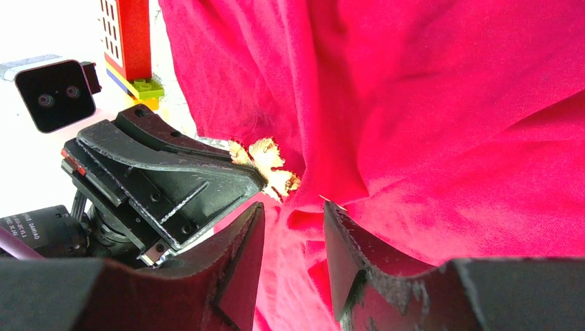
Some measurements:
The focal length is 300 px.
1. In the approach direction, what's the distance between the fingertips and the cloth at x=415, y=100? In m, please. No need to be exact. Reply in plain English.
Counting only the direction the gripper points, the cloth at x=415, y=100 is ahead of the jaw tips by 0.05 meters.
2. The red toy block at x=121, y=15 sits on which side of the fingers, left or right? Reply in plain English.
Horizontally, the red toy block at x=121, y=15 is offset from the gripper to the left.
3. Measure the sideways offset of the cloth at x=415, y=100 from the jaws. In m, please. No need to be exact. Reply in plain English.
The lateral offset of the cloth at x=415, y=100 from the gripper fingertips is 0.07 meters right.
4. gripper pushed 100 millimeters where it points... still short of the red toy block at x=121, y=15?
yes
